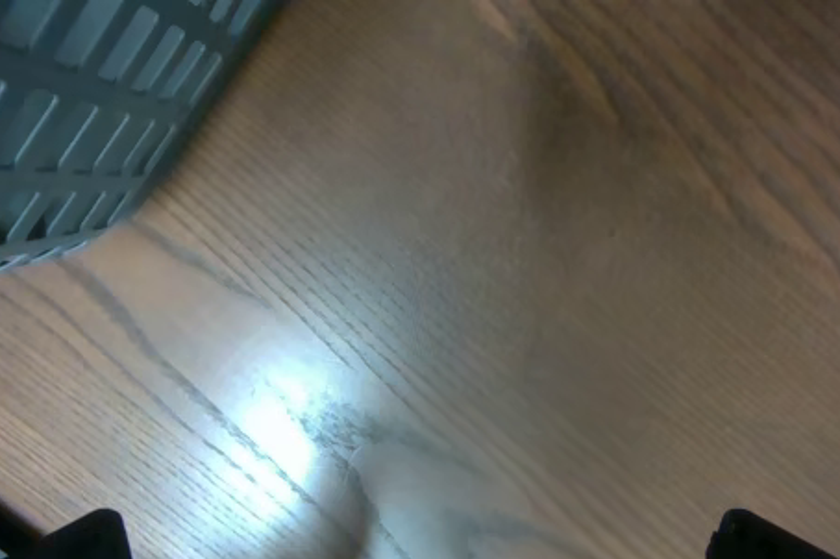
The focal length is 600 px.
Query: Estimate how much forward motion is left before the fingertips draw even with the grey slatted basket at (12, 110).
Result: Roughly 10.6 centimetres ahead of the tips.
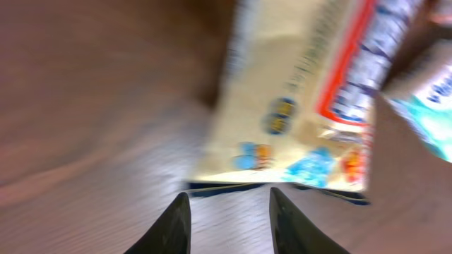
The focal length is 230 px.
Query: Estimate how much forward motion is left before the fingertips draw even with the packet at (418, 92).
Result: Roughly 6.7 centimetres ahead of the tips.
